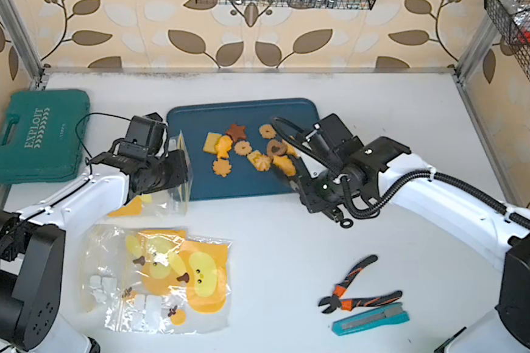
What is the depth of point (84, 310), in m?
0.817
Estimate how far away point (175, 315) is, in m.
0.821
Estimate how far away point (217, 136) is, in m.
1.066
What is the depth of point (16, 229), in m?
0.494
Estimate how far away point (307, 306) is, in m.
0.840
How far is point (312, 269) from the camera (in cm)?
87.5
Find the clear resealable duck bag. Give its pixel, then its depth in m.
(170, 203), 0.912 m
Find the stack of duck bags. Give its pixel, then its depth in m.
(152, 280), 0.854 m
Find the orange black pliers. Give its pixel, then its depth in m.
(337, 300), 0.836 m
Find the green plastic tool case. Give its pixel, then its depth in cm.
(43, 132), 103.6 cm
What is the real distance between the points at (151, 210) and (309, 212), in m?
0.330
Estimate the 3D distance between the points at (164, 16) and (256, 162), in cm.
43.7
